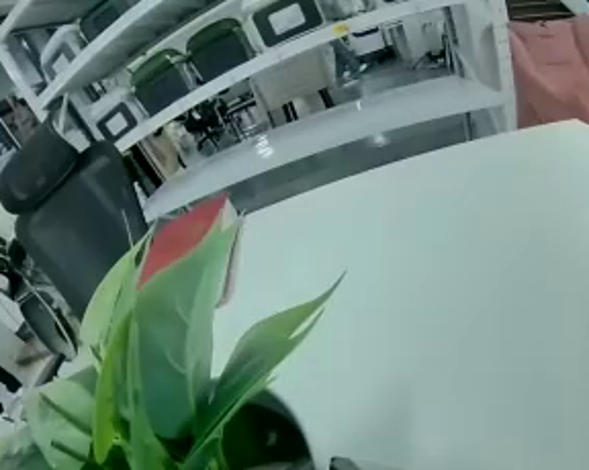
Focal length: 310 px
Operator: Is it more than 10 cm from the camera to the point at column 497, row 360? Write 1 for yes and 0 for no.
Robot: 1
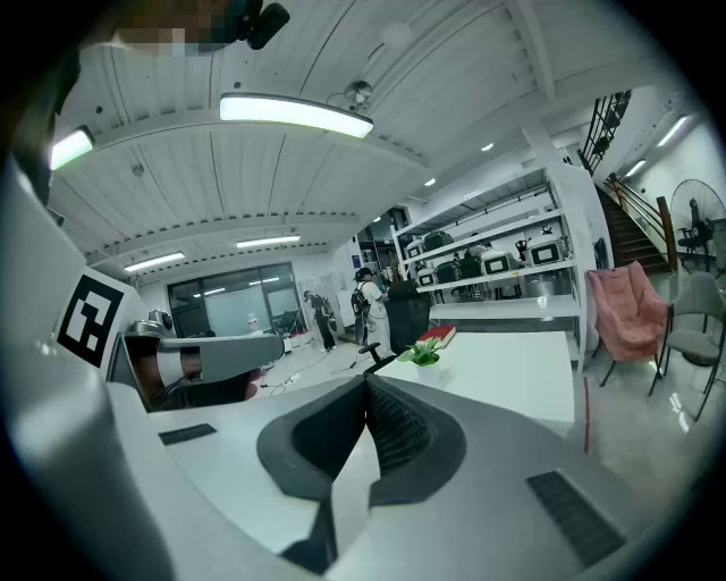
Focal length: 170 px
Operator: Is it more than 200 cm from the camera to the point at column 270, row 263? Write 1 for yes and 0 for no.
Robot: 1
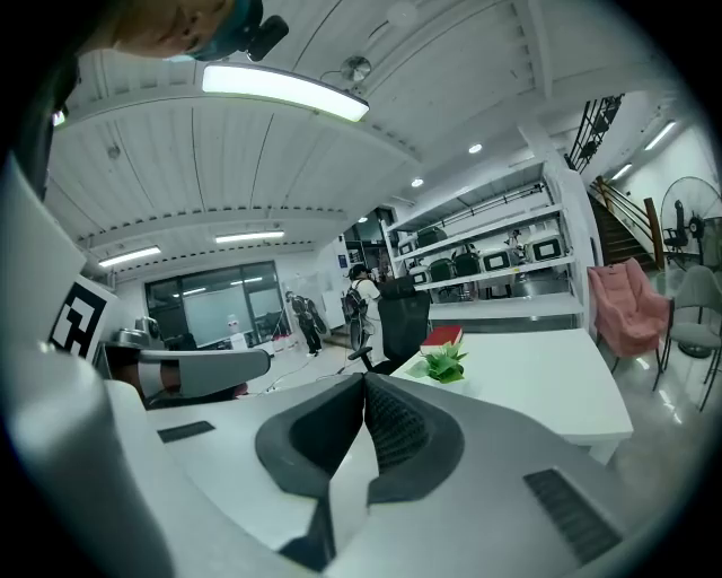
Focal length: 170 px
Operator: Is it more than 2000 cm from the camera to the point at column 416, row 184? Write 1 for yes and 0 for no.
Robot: 0
